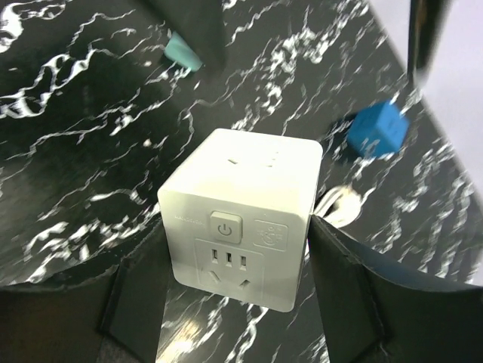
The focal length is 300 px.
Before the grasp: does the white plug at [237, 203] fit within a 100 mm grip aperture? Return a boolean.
True
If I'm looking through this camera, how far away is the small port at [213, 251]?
122 mm
